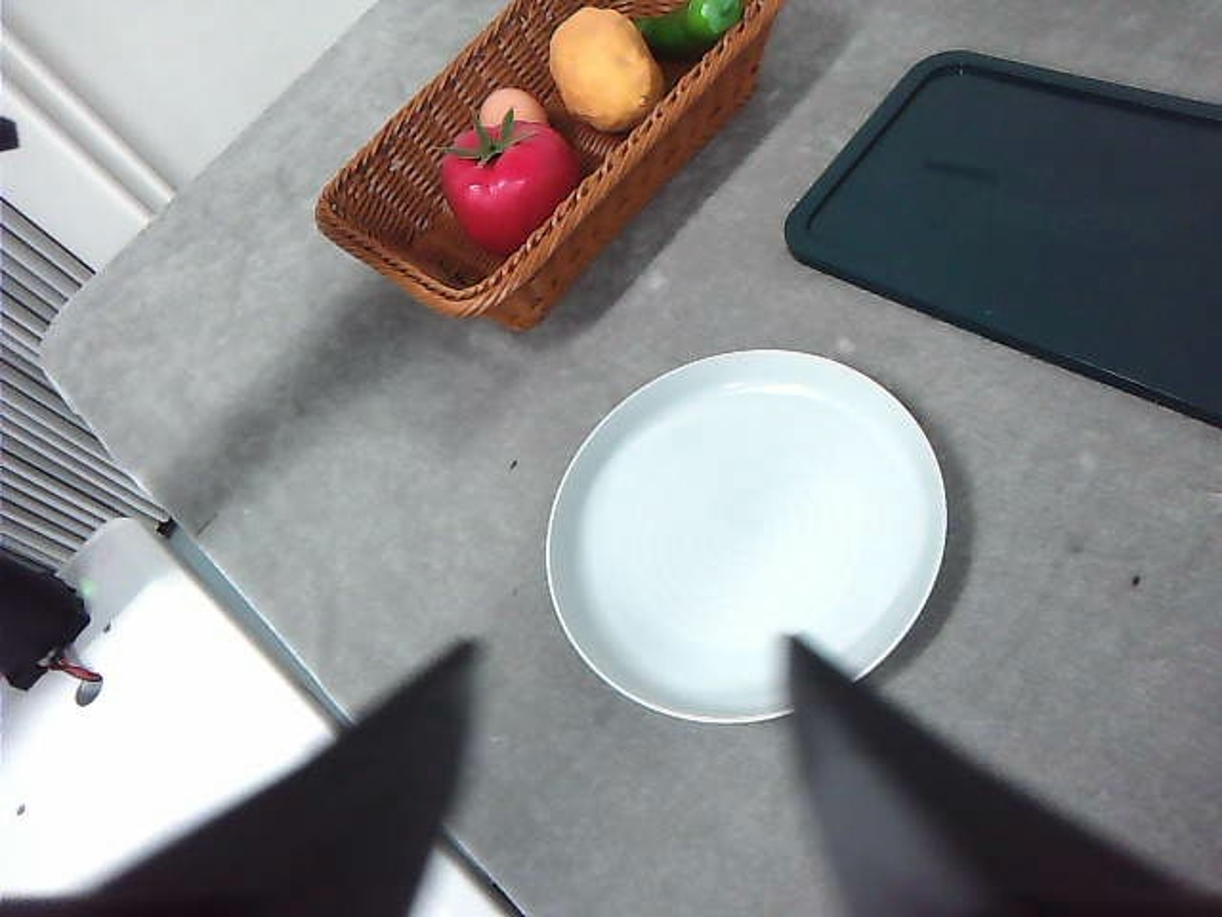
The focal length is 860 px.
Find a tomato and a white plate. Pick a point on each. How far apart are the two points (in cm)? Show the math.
Tomato: pixel (506, 172), depth ~ 51.0 cm
White plate: pixel (757, 501), depth ~ 40.8 cm
Difference across the image ~ 23.1 cm
Depth difference = 51.0 - 40.8 = 10.2 cm
Distance = sqrt(difference across the image**2 + depth difference**2) = sqrt(23.1**2 + 10.2**2) = 25.3 cm
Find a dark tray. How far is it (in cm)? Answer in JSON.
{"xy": [1028, 205], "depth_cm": 43.6}
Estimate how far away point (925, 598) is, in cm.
34.7
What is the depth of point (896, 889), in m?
0.080
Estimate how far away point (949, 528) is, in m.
0.374
